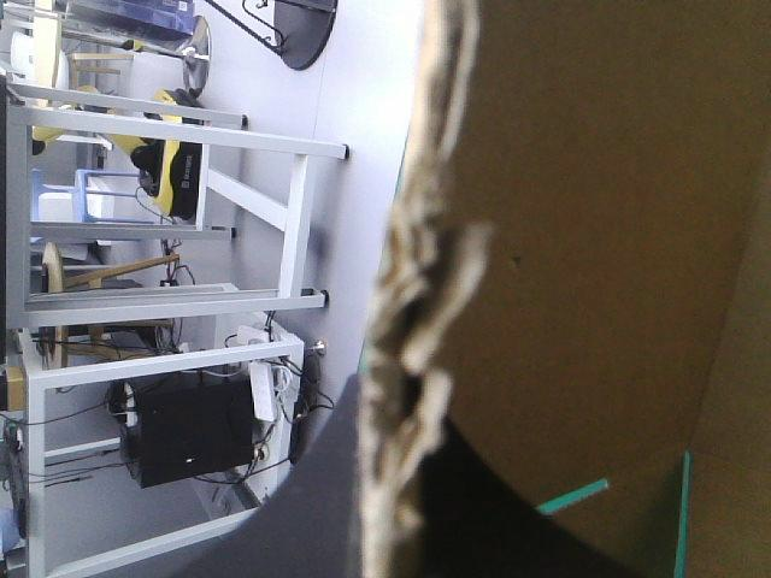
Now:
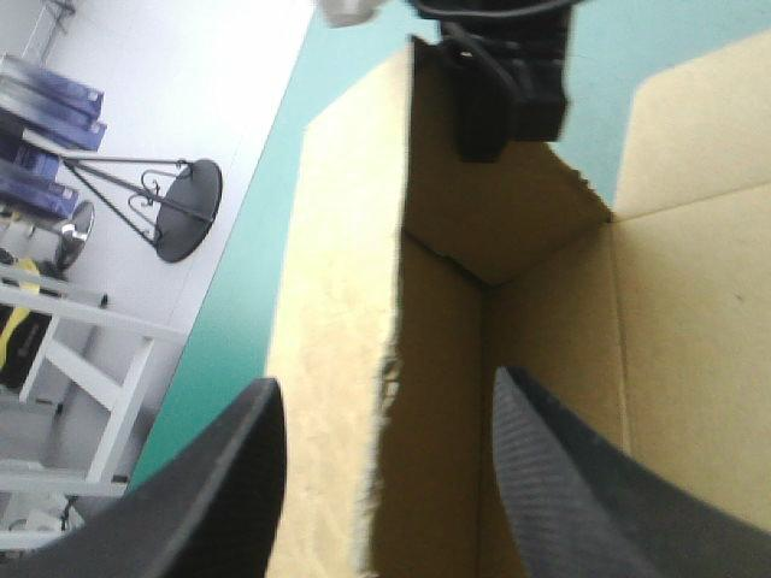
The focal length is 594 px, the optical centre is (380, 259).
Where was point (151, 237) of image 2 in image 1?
[274, 44]
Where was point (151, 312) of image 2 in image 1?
[293, 127]
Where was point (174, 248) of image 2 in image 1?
[300, 52]
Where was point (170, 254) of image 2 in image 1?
[298, 60]
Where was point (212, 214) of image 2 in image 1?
[333, 5]
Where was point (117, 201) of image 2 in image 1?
[231, 7]
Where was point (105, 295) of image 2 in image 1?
[244, 116]
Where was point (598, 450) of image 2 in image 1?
on the gripper
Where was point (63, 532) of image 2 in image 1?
[271, 341]
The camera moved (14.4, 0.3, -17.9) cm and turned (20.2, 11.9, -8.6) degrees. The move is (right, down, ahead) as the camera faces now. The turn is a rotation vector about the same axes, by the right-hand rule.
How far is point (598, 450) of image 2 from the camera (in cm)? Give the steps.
In image 1: it moves with the camera, so can't triangulate
Depth by eye ≈ 8.5 cm
